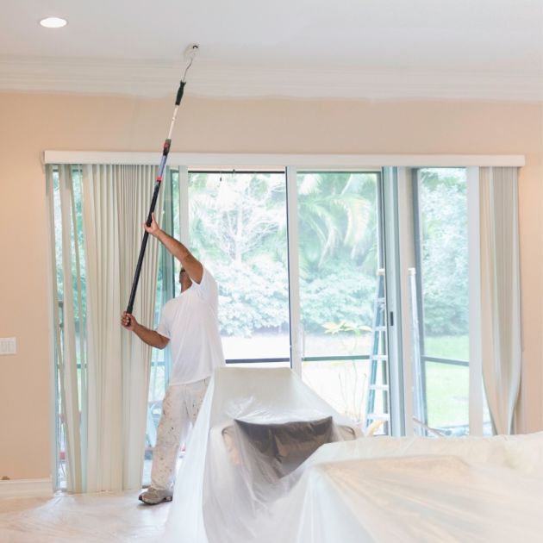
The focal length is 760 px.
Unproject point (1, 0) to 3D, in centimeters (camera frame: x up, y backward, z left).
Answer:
(123, -345, 123)

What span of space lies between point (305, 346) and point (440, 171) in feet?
4.91

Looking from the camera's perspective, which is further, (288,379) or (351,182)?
(351,182)

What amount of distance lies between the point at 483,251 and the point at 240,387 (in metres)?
2.56

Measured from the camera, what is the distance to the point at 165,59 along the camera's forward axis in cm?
441

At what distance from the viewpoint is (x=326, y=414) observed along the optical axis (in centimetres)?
281

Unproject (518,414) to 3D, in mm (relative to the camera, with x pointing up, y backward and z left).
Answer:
(-956, -5082, -1655)

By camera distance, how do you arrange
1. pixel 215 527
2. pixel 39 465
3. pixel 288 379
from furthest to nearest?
1. pixel 39 465
2. pixel 288 379
3. pixel 215 527

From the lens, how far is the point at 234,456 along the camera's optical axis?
250 centimetres

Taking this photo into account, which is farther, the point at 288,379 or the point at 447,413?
the point at 447,413

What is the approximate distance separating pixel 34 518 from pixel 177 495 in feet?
3.66

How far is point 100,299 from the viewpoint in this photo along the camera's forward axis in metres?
4.45

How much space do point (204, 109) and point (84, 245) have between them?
1.11 m

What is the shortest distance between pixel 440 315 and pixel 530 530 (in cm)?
370

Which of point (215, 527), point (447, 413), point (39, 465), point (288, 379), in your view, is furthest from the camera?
point (447, 413)

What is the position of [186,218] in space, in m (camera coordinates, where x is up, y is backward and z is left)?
(0.33, -4.66, 0.52)

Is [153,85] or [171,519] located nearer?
[171,519]

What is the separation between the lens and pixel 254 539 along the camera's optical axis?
2.13 m

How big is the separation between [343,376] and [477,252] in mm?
1214

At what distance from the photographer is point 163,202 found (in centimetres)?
460

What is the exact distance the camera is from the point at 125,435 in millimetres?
4477

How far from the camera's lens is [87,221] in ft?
14.6

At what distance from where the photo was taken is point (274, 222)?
4.88m
